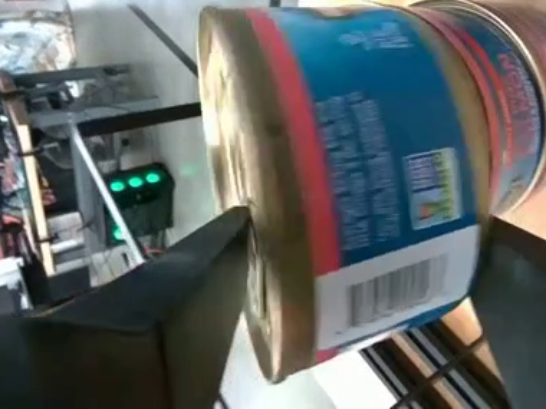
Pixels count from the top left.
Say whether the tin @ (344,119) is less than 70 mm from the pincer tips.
Yes.
